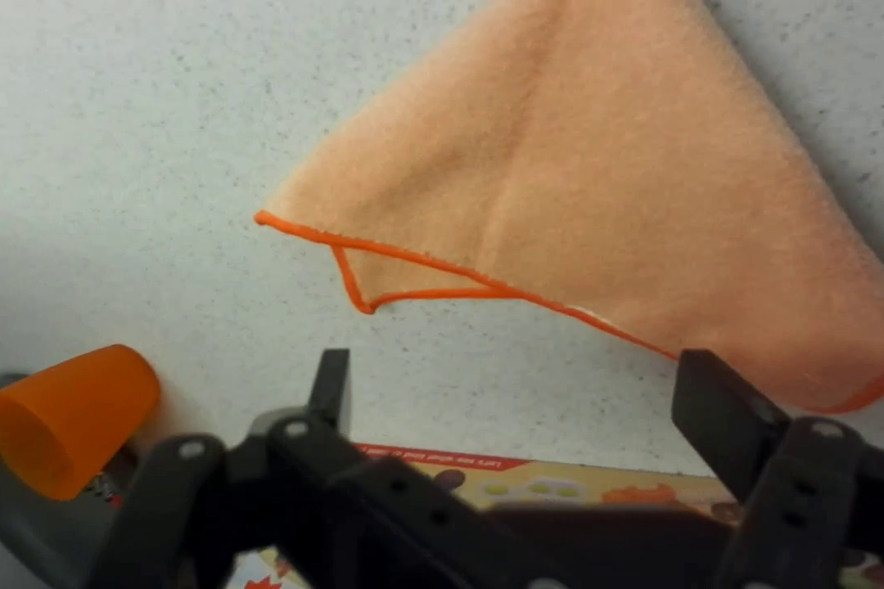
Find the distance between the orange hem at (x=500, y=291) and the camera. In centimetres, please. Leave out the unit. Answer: 26.5
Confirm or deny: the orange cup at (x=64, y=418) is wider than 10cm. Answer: no
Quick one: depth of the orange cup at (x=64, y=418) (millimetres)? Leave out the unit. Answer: 341
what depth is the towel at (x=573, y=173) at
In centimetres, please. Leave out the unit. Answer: 22.8
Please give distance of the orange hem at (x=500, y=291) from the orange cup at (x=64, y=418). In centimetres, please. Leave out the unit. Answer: 25.6
